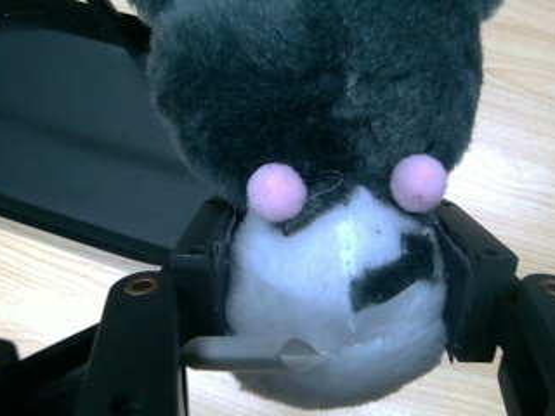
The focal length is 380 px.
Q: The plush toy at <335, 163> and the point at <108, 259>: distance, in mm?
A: 238 mm.
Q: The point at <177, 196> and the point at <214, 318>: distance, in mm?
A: 200 mm.
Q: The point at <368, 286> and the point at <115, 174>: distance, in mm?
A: 243 mm.
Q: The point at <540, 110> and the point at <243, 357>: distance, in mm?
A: 280 mm.
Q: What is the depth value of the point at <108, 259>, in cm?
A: 27.1 cm.
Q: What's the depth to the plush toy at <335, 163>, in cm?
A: 7.8 cm.
